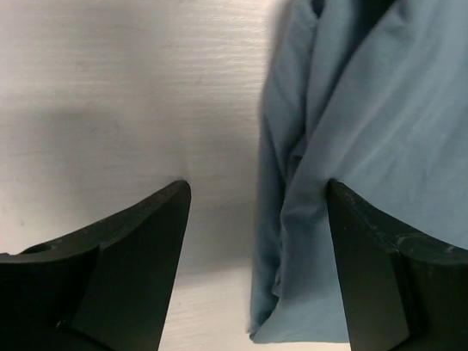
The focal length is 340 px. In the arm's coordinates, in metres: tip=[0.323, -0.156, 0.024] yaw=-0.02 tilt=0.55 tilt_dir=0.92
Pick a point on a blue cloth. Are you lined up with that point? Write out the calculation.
Blue cloth: pixel (408, 88)
Going straight down, the gripper lands at: (248, 176)
Gap right in the picture ≈ 0.059 m
Gap up in the picture ≈ 0.043 m
Picture right, in the arm's axes = (cos(yaw), sin(yaw)) = (cos(-0.02), sin(-0.02)) = (1.000, -0.020)
Picture up, in the arm's axes = (-sin(yaw), cos(yaw)) = (0.020, 1.000)
Move = gap right × picture right + gap up × picture up = 0.059 × (1.000, -0.020) + 0.043 × (0.020, 1.000) = (0.060, 0.042) m
Target = tip + move = (0.323, -0.156) + (0.060, 0.042) = (0.383, -0.114) m
Distance to move = √(0.060² + 0.042²) = 0.073 m
Lined up (within 0.02 m)? 0.073 ≥ 0.02, so no
